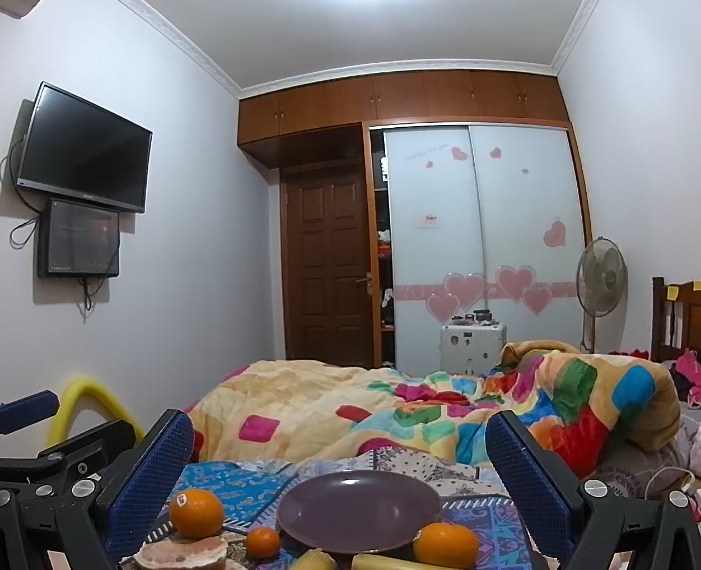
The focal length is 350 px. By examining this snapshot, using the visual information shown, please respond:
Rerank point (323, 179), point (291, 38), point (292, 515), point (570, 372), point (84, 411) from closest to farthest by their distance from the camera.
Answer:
1. point (292, 515)
2. point (570, 372)
3. point (84, 411)
4. point (291, 38)
5. point (323, 179)

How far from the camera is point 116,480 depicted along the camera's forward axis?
6.2 cm

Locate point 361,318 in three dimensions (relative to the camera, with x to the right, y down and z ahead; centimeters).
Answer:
(9.0, 27.7, 286.4)

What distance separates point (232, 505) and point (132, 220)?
60.15 inches

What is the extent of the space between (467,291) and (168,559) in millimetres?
2161

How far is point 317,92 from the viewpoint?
2.37 meters

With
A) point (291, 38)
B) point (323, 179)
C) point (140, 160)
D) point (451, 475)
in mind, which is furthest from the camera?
point (323, 179)

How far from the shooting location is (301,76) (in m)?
2.36

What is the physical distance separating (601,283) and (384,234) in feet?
4.69

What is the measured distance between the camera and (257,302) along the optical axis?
2.79 meters

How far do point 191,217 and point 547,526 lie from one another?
2174 millimetres

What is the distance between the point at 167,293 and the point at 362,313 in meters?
1.61

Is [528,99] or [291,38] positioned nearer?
[291,38]

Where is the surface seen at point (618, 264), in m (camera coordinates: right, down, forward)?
(1.450, -0.153, 1.464)

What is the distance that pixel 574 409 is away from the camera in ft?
2.05

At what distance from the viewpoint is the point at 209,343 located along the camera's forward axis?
2.06m

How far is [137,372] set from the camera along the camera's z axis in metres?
1.39

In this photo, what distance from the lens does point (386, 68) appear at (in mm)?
2229

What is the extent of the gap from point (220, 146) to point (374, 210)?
1.21m

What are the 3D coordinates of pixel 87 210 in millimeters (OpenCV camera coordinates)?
(-1044, -330, 1076)

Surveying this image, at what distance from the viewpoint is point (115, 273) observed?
4.057 feet

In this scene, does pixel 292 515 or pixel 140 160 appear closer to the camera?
pixel 292 515

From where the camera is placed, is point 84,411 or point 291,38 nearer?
point 84,411
